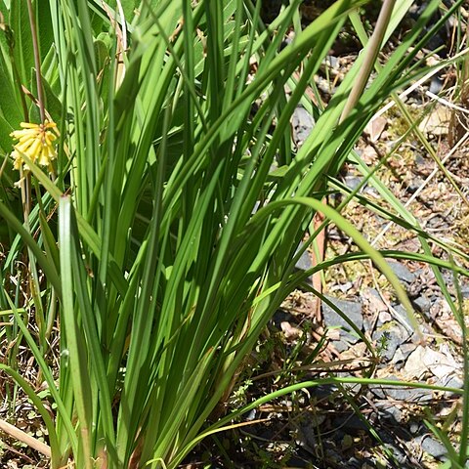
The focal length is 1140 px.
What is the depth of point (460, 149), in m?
1.554
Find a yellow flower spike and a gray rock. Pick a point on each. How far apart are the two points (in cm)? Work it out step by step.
Yellow flower spike: pixel (34, 144), depth ≈ 97.8 cm
Gray rock: pixel (402, 393), depth ≈ 128.2 cm
Offset in the image plane ≈ 44.1 cm
Depth offset = 128.2 − 97.8 = 30.4 cm
Total distance = √(offset in the image plane² + depth offset²) = √(44.1² + 30.4²) = 53.6 cm
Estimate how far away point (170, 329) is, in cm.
96.4
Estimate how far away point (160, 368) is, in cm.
98.3
